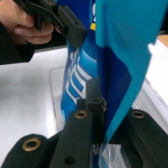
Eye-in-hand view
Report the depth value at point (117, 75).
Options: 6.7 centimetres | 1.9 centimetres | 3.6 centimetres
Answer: 6.7 centimetres
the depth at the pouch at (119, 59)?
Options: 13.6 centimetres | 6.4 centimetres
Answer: 6.4 centimetres
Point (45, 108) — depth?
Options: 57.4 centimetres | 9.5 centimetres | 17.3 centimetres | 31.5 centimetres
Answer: 31.5 centimetres
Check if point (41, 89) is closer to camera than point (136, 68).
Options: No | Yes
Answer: No
